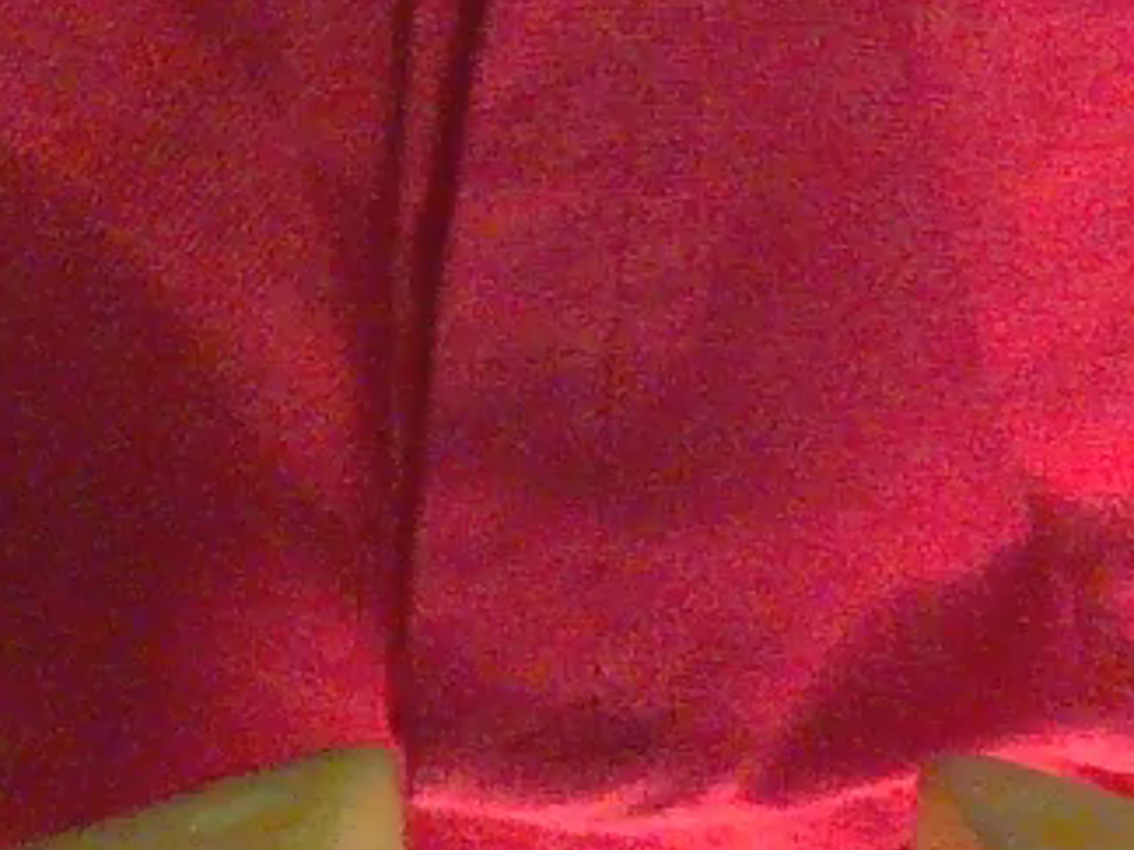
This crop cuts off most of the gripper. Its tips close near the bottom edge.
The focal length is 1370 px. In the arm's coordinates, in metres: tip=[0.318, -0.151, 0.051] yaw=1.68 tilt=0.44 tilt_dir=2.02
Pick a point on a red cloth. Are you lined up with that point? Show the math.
Red cloth: pixel (680, 162)
Spot straight below the gripper: (538, 651)
Gap right in the image ≈ 0.015 m
Gap up in the image ≈ 0.039 m
Image right, in the arm's axes = (cos(yaw), sin(yaw)) = (cos(1.68), sin(1.68)) = (-0.109, 0.994)
Image up, in the arm's axes = (-sin(yaw), cos(yaw)) = (-0.994, -0.109)
Move = gap right · image right + gap up · image up = 0.015 · (-0.109, 0.994) + 0.039 · (-0.994, -0.109) = (-0.040, 0.011) m
Goal = tip + move = (0.318, -0.151) + (-0.040, 0.011) = (0.278, -0.140) m
Length of the move = √((-0.040)² + 0.011²) = 0.041 m
Lined up (within 0.02 m)? 0.041 ≥ 0.02, so no
